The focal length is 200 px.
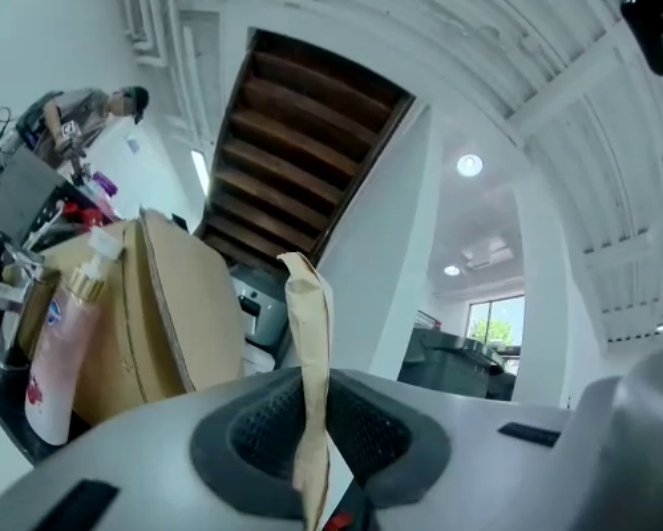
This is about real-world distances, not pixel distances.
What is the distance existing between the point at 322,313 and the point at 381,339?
18.42 inches

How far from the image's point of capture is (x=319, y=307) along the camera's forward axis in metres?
0.097

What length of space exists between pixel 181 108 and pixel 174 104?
0.243 metres

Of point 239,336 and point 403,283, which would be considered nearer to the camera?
point 239,336

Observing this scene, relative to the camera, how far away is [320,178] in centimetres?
168.6

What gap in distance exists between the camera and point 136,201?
74.75 inches

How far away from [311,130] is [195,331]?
5.595 feet

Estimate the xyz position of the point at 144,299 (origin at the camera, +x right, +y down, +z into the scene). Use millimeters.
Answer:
(-204, 37, 164)

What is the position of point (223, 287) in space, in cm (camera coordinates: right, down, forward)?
(-27.4, 5.6, 46.6)

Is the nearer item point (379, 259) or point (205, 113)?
point (379, 259)

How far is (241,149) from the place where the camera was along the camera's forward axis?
1522mm

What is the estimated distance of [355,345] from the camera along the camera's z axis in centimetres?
61.1

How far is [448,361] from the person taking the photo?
2.038 feet

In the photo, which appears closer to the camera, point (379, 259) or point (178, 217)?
point (379, 259)

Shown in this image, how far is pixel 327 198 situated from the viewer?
1666 mm

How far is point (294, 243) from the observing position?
6.391 ft

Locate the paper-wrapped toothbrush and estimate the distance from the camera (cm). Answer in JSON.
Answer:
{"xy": [314, 371], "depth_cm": 9.2}

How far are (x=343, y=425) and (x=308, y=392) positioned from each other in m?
0.024
